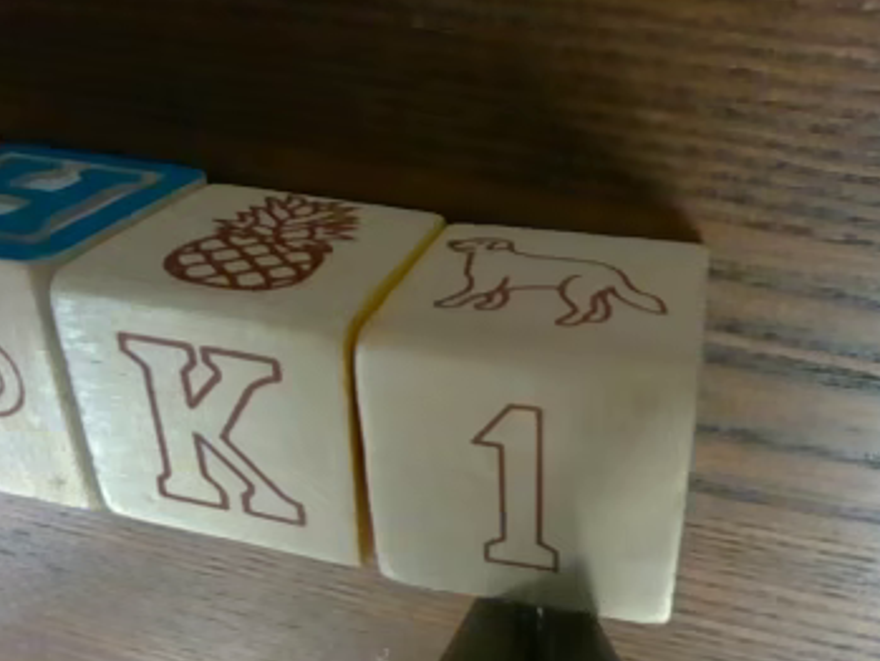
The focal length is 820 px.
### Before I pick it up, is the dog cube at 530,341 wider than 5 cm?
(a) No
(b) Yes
a

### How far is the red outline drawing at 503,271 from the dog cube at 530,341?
1.4 cm.

